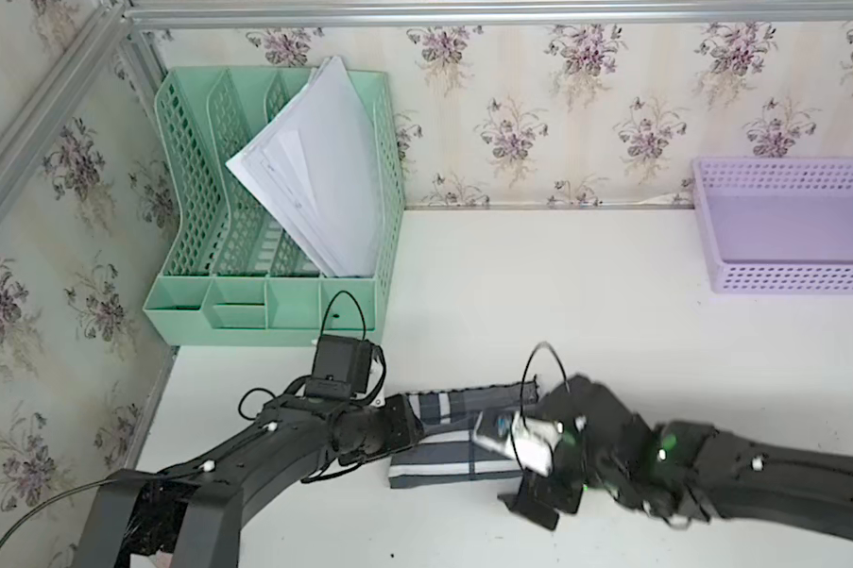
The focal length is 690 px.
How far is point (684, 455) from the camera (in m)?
0.614
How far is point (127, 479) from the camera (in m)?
0.474
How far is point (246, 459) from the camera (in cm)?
54.1
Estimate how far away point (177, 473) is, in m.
0.498
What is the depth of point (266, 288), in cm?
101.9
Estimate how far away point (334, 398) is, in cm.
73.1
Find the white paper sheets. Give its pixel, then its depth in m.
(311, 162), 0.970 m
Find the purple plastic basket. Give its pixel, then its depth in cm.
(769, 225), 123.5 cm
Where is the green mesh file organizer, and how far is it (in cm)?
(236, 271), 110.1 cm
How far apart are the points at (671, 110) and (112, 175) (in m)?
0.848
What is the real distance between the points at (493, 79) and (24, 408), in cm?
75.8
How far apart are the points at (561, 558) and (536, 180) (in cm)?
64.3
